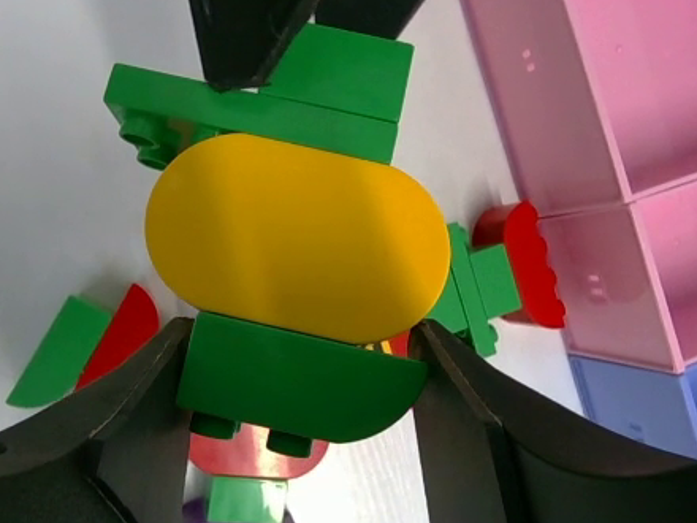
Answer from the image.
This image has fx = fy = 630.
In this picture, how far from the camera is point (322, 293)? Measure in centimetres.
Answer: 12.4 centimetres
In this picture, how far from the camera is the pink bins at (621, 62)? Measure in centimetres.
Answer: 34.5 centimetres
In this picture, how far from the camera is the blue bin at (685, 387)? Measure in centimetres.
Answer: 26.5 centimetres
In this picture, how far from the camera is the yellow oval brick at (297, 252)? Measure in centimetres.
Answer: 12.4 centimetres
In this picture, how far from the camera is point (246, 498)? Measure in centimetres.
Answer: 25.6 centimetres
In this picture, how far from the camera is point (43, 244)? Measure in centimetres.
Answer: 26.3 centimetres
